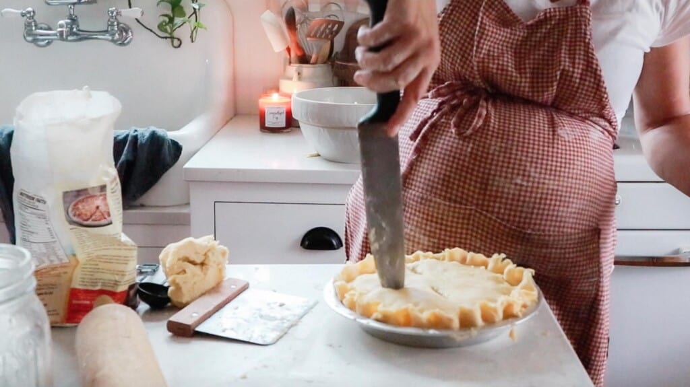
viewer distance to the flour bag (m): 1.18
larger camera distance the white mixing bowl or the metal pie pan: white mixing bowl
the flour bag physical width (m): 0.12
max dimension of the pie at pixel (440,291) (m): 0.23
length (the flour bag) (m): 0.25
